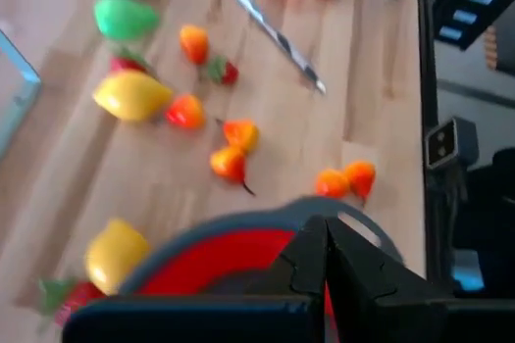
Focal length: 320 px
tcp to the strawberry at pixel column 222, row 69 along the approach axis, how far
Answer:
245 mm forward.
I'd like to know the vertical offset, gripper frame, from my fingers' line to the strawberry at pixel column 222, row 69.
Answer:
Nudge it 50 mm up.
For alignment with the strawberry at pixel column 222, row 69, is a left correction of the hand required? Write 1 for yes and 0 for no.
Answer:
1
